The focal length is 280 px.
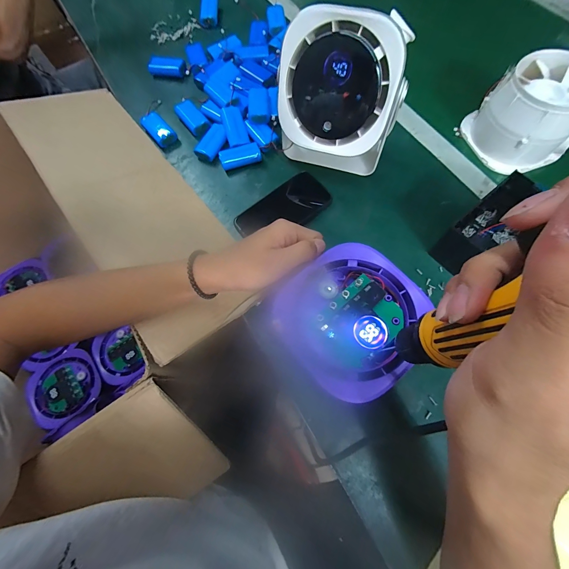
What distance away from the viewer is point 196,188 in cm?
46.0

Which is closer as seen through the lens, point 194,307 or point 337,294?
point 337,294

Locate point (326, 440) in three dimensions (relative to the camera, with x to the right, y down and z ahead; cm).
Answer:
(5.0, 18.4, 32.7)

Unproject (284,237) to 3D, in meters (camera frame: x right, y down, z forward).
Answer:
(0.000, -0.050, 0.290)

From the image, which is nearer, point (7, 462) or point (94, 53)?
point (7, 462)

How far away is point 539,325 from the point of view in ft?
0.241

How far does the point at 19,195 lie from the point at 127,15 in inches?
19.01

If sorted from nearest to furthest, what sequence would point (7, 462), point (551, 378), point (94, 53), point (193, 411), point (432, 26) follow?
point (551, 378) → point (7, 462) → point (193, 411) → point (94, 53) → point (432, 26)

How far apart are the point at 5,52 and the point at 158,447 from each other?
75.3cm

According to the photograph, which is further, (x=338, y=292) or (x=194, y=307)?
(x=194, y=307)

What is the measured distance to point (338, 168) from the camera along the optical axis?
43.2cm

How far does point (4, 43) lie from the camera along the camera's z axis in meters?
0.517

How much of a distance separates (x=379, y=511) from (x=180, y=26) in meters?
0.923

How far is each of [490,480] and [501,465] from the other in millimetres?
17

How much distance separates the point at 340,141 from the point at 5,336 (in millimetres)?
442

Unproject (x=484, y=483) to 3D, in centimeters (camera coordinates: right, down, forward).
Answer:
(8.3, 8.2, 11.5)

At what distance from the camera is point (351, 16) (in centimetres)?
28.9

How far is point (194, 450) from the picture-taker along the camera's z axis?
0.358m

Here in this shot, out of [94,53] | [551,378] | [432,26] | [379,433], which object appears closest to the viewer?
[551,378]

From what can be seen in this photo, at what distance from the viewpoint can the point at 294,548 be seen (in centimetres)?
43.6

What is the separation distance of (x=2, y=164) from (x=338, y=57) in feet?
2.249

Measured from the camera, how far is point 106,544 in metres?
0.268

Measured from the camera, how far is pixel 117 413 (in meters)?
0.303
